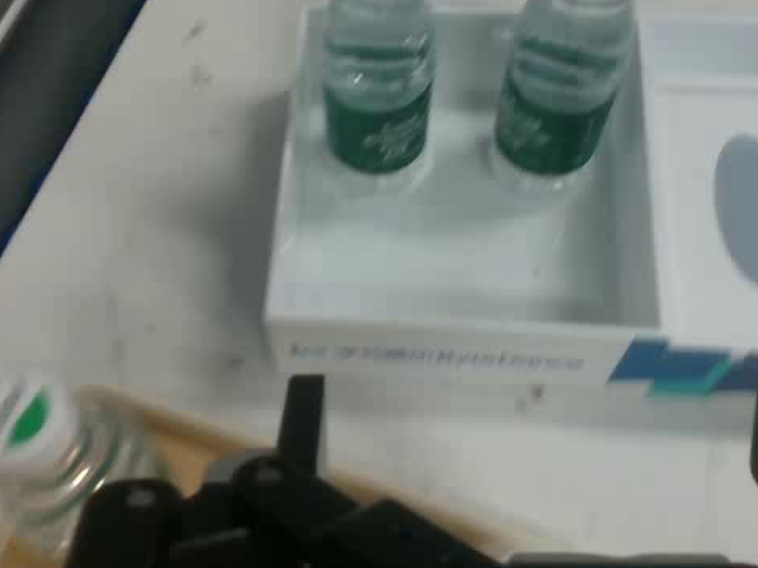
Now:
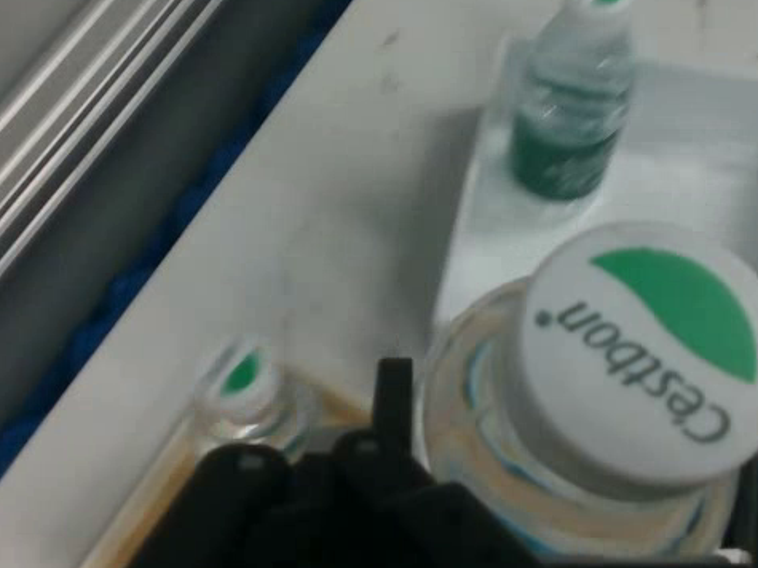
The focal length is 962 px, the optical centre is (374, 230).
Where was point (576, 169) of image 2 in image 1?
[394, 135]
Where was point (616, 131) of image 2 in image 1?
[426, 90]
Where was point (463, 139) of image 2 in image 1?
[283, 124]
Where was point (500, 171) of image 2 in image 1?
[323, 151]
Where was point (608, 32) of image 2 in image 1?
out of view
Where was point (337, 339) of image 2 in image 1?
[177, 354]
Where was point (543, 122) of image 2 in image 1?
[351, 91]
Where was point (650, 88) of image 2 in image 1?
[458, 43]
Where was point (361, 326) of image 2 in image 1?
[201, 336]
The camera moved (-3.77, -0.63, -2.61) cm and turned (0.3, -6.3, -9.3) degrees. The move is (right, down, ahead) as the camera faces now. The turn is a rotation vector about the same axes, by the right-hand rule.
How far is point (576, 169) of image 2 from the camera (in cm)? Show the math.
Same point in image 1: (394, 135)
Lens distortion: small
With the camera's turn undone = (394, 135) rotated by (-0.3, 6.3, 9.3) degrees = (515, 152)
Parallax in x = 515 − 576 = -61 px
Pixels from centre = 515 − 374 = 141 px
Depth = (focal length × move right − pixels from centre × move ahead) ÷ parallax = (962 × (-3.77) − 141 × (-2.61)) ÷ (-61) = (-3626.74 − (-368.01)) ÷ (-61) = -3258.73 ÷ (-61) = 53.4 cm
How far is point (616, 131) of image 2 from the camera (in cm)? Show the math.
Same point in image 1: (426, 90)
Lens distortion: small
With the camera's turn undone = (426, 90) rotated by (-0.3, 6.3, 9.3) degrees = (555, 112)
Parallax in x = 555 − 616 = -61 px
Pixels from centre = 555 − 374 = 181 px
Depth = (focal length × move right − pixels from centre × move ahead) ÷ parallax = (962 × (-3.77) − 181 × (-2.61)) ÷ (-61) = (-3626.74 − (-472.41)) ÷ (-61) = -3154.33 ÷ (-61) = 51.7 cm
